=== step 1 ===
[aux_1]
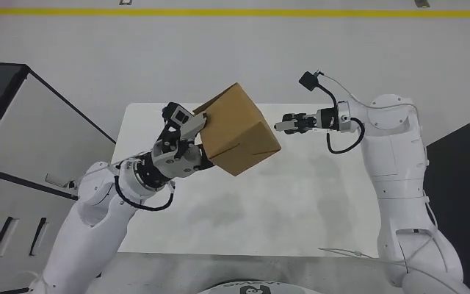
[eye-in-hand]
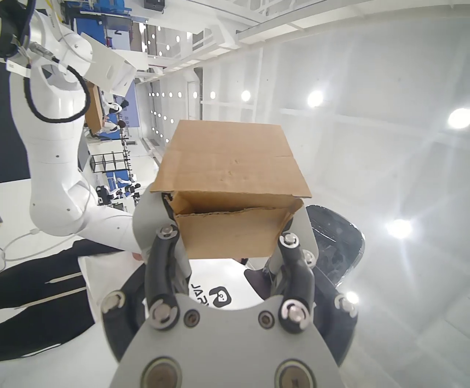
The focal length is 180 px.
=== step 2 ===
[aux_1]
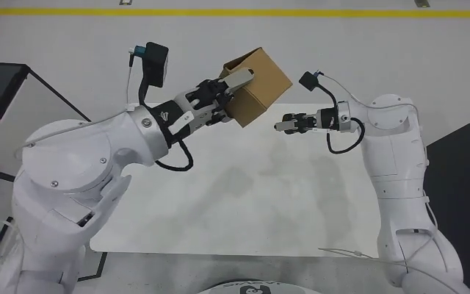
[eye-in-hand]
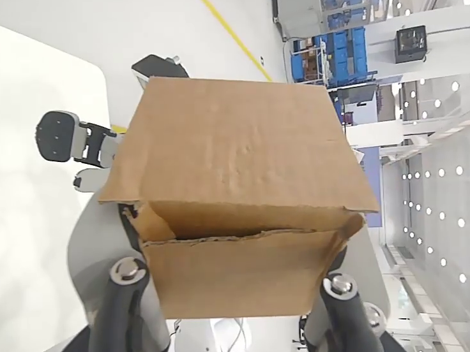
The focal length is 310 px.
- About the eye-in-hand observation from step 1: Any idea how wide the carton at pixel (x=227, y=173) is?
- 3.4 inches or so.
